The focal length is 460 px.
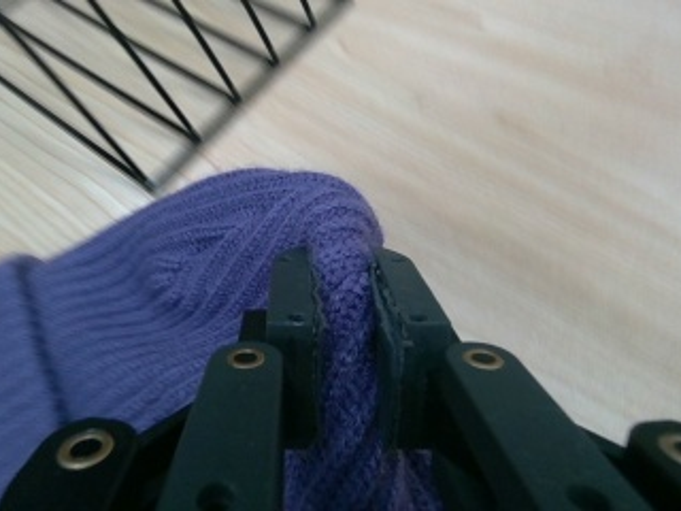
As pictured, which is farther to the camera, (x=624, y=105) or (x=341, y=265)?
(x=624, y=105)

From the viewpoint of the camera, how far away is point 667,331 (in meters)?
0.182

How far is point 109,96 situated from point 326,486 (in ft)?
0.775

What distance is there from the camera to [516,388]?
0.215 ft

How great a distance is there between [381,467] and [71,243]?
0.181m

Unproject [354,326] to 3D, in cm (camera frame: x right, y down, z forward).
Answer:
(0.3, 1.4, 9.3)

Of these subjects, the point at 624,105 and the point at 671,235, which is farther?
the point at 624,105

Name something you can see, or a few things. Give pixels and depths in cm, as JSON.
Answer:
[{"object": "beanie", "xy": [198, 309], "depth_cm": 15.8}]

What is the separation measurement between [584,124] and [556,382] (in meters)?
0.121

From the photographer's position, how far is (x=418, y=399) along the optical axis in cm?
7.9

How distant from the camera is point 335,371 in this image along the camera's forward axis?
0.297 ft

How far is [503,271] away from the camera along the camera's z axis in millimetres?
193

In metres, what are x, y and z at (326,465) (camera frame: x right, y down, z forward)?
(-0.003, 0.040, 0.088)

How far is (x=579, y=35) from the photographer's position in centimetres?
24.5

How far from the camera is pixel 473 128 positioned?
22.3cm

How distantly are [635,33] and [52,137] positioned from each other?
0.304 metres

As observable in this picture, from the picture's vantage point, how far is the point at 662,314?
185mm
